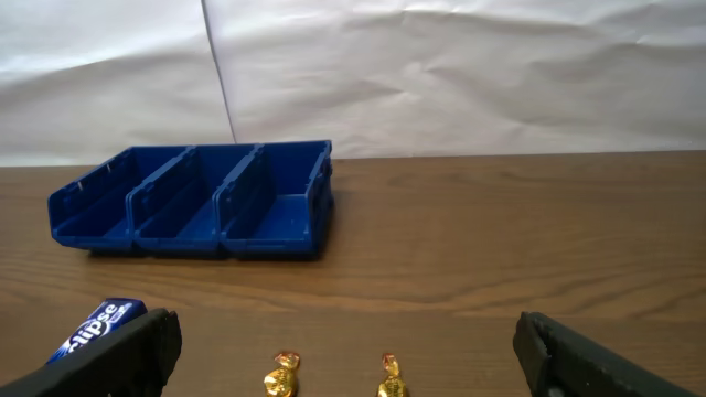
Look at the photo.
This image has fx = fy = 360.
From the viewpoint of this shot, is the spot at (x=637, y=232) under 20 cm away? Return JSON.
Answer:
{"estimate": false}
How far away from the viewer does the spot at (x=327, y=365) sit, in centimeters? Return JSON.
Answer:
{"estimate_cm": 28.2}
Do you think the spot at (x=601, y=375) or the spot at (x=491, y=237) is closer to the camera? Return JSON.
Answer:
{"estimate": "spot at (x=601, y=375)"}
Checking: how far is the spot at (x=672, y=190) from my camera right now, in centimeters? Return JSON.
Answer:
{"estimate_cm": 46.5}
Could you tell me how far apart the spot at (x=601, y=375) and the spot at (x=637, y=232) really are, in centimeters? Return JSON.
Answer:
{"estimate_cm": 42.5}
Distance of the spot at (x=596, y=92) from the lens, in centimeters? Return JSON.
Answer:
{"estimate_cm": 52.9}
